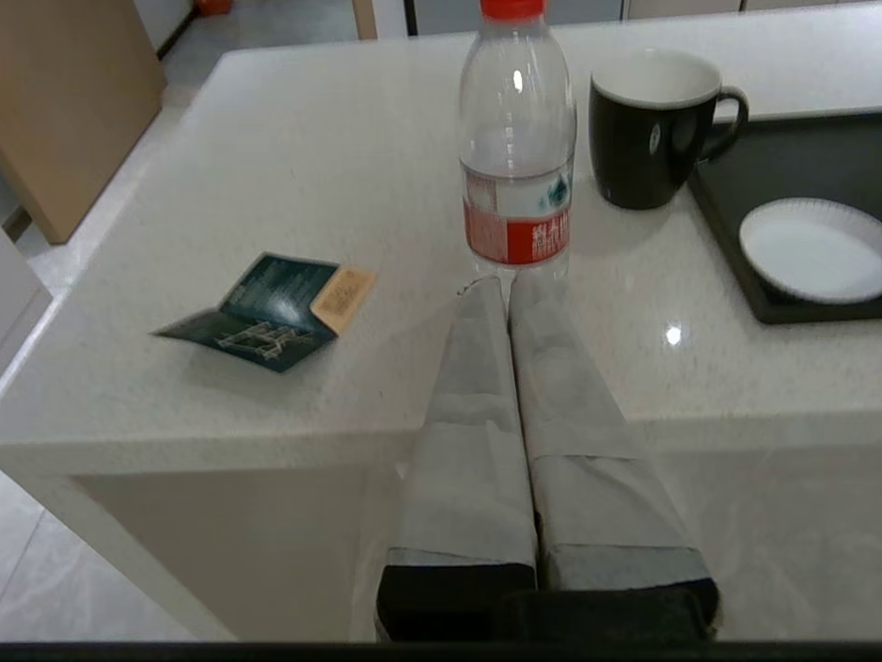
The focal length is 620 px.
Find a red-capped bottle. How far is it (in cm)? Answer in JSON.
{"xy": [516, 146], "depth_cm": 30.6}
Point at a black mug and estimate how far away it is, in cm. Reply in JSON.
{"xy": [651, 126], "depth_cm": 42.3}
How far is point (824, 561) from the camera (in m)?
1.094
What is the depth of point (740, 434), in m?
0.355
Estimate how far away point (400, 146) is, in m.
0.591
